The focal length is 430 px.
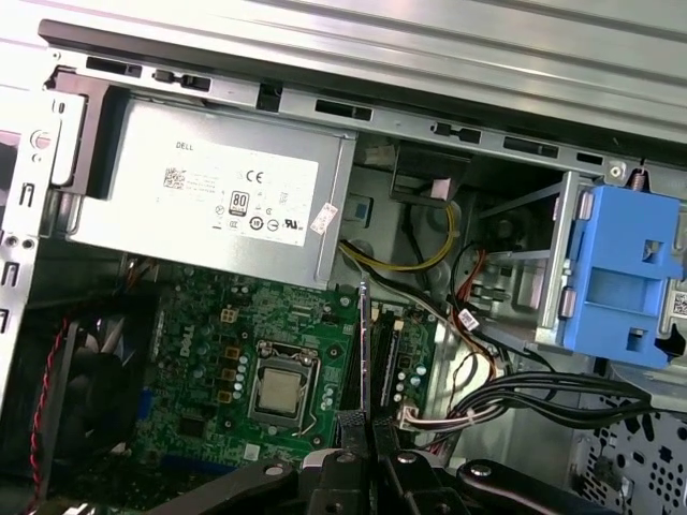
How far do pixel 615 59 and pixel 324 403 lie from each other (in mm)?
297

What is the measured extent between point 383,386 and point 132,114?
0.255 m

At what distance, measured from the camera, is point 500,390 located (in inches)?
11.35

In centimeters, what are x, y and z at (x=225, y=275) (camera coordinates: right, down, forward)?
(-9.5, 1.1, 35.1)

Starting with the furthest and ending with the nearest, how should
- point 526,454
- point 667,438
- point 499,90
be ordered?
point 526,454 > point 667,438 > point 499,90

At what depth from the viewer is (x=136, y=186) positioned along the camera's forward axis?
21.1 cm

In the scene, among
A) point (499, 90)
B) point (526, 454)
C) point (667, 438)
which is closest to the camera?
point (499, 90)

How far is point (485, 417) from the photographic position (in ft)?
0.926

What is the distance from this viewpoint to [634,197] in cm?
20.0

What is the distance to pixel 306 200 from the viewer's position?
0.211 m

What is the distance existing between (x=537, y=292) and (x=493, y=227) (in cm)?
7.5

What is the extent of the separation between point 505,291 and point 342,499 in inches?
11.98

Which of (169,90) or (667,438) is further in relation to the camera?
(667,438)

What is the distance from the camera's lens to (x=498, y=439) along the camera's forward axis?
1.203 feet

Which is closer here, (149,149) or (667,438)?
(149,149)

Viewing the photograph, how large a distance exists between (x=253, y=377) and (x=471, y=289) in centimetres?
19.4

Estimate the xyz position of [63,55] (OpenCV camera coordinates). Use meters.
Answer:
(-0.134, -0.100, 0.203)

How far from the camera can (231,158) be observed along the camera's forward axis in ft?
0.692

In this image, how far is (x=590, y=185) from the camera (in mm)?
208

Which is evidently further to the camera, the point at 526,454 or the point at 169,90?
the point at 526,454

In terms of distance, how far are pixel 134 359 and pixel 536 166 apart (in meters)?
0.274

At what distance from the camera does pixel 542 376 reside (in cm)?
27.4

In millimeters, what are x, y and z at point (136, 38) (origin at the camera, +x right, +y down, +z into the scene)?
(-95, -104, 196)
